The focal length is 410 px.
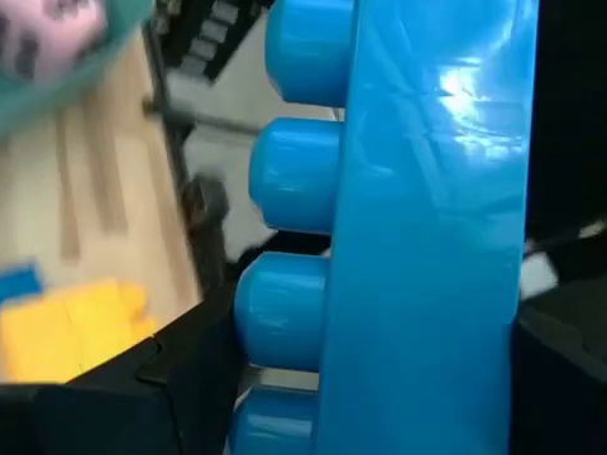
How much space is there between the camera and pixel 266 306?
8.7 centimetres

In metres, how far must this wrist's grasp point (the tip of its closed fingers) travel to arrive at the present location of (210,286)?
0.32

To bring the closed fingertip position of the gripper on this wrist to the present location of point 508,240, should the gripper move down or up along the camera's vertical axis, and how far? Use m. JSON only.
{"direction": "up", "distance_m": 0.017}

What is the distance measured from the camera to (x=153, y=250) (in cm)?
39.2

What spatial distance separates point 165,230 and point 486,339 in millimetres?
374

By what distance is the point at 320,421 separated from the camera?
8.1 centimetres

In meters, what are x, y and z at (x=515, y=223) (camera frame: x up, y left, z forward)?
(0.001, -0.043, 0.081)

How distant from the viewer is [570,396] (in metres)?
0.06

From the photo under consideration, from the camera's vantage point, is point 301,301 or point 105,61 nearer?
point 301,301

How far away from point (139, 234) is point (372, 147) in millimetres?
352

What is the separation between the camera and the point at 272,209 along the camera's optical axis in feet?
0.30

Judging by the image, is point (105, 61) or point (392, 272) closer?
point (392, 272)

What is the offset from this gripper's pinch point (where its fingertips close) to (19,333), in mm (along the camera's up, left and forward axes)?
(-49, 200, 164)

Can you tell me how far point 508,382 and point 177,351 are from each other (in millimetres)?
63

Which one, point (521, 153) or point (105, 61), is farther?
point (105, 61)

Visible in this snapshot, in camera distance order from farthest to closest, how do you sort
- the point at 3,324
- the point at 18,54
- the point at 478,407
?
the point at 18,54, the point at 3,324, the point at 478,407

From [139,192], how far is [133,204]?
16 millimetres

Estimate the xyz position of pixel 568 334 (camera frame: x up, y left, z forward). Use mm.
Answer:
(-20, -49, 72)

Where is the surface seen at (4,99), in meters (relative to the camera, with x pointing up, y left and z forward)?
(0.114, 0.265, 0.372)

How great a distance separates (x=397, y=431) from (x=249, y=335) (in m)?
0.04

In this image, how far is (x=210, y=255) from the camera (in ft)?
1.36

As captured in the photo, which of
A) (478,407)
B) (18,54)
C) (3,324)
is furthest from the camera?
(18,54)

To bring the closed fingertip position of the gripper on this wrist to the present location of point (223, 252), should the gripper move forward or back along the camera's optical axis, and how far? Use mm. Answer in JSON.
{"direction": "forward", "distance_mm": 301}

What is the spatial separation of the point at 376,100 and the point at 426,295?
0.04m

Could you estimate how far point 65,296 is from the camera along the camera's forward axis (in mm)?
299

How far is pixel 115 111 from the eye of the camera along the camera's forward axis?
1.452 ft

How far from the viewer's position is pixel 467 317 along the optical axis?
3.13 inches
